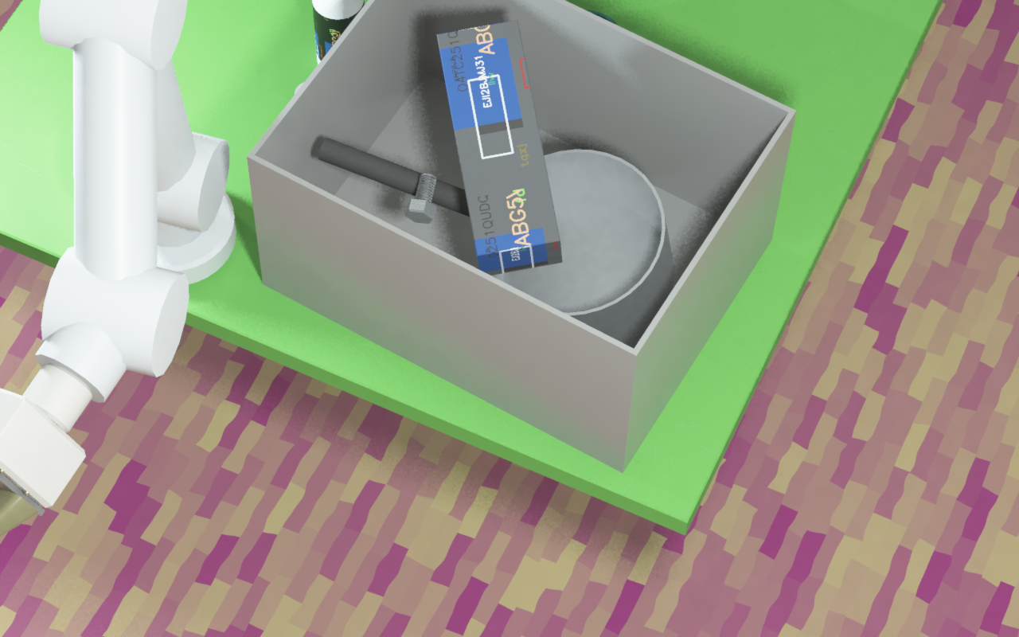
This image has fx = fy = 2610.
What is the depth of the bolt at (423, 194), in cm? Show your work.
True size ≈ 4.6 cm
Edge pixels: (417, 222), (429, 175)
Size in the image = √((429 - 417)² + (222 - 175)²) = 49 px
Distance from the camera = focal length × true size / size in the image = 2610 × 4.6 / 49 = 245.0 cm
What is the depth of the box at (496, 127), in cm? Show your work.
True size ≈ 22.6 cm
Edge pixels: (478, 27), (522, 269)
Size in the image = √((522 - 478)² + (269 - 27)²) = 246 px
Distance from the camera = focal length × true size / size in the image = 2610 × 22.6 / 246 = 239.8 cm
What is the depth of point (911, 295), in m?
3.35
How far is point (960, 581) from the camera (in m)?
3.15
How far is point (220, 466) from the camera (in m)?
3.21
